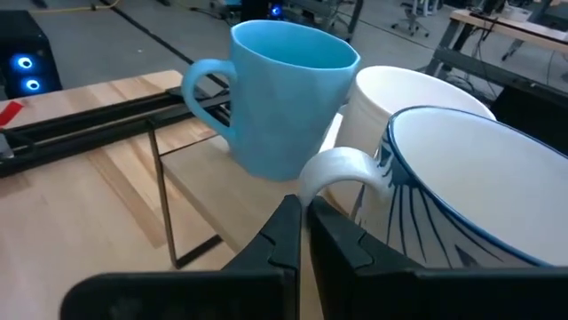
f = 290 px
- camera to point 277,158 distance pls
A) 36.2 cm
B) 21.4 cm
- B
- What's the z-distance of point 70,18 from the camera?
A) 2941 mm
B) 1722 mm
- A
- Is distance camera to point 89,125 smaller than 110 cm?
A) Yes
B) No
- A
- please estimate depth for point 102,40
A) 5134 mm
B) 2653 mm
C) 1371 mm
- B
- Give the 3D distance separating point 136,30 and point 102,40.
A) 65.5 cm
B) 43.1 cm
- B
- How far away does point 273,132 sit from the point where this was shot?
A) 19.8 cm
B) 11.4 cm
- A
